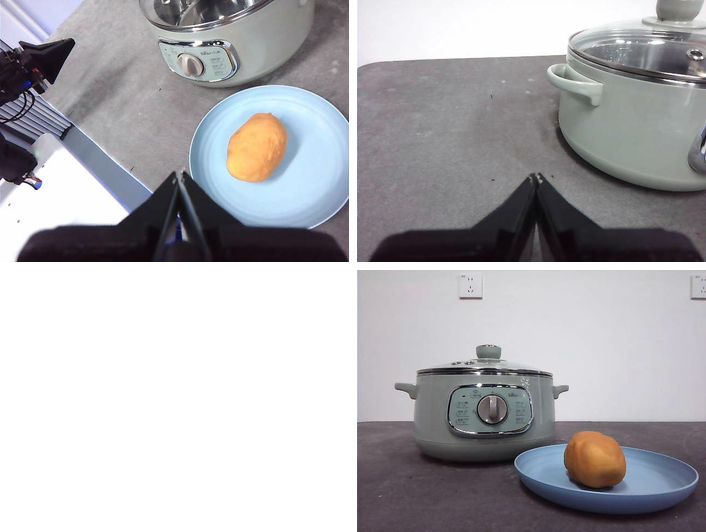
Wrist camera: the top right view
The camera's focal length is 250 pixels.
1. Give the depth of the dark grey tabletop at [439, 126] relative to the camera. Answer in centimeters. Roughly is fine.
41
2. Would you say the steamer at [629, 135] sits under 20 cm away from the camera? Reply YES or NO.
NO
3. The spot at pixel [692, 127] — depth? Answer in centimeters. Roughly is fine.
22
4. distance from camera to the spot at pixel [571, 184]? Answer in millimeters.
296
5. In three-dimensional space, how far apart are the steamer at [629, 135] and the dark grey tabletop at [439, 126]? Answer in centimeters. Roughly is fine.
30
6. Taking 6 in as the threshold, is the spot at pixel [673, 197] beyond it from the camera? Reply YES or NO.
YES
